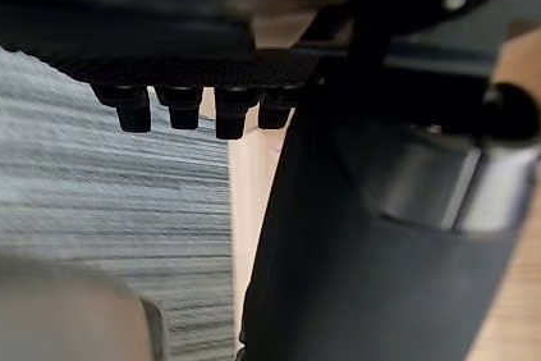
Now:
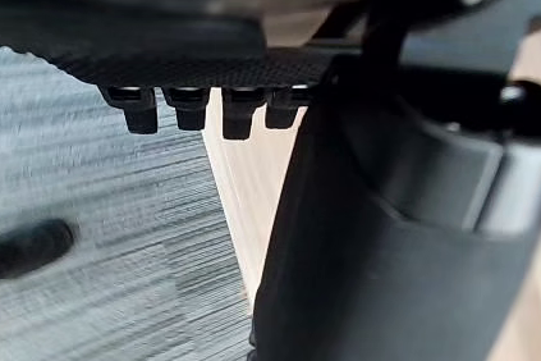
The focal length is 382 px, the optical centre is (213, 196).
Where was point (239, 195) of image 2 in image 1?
hidden
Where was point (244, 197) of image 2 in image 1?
hidden
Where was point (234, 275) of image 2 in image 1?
out of view
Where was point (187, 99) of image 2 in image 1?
on the gripper
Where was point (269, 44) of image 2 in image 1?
on the gripper
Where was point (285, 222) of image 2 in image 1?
on the gripper
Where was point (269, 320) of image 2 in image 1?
on the gripper
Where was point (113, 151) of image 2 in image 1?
[136, 225]
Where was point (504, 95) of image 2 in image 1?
on the gripper
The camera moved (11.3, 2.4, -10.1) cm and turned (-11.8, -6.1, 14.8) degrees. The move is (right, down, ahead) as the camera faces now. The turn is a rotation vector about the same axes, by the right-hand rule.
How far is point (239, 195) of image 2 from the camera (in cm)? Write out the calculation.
Match in image 1: hidden, so can't triangulate
Depth ~ 63.9 cm
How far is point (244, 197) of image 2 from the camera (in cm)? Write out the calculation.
Match in image 1: hidden, so can't triangulate
Depth ~ 64.1 cm
